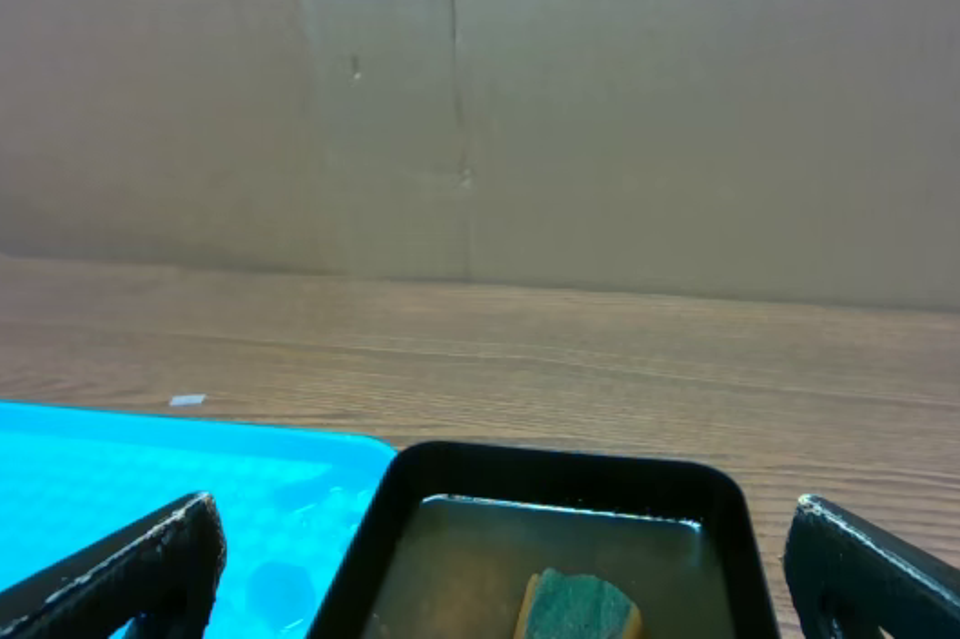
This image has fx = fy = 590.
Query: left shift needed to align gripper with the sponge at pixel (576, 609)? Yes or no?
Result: No
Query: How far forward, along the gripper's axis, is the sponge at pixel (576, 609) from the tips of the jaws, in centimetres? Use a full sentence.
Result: Looking down the gripper's axis, the fingertips are behind the sponge at pixel (576, 609) by 10.6 centimeters.
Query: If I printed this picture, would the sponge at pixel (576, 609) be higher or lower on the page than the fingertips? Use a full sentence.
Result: In the picture, the sponge at pixel (576, 609) appears lower than the fingertips.
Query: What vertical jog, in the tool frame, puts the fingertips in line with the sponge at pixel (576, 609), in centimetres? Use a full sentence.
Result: In the tool frame, the up-or-down offset from the tool line to the sponge at pixel (576, 609) is 15.2 centimeters down.
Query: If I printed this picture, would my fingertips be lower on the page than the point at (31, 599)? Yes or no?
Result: No.
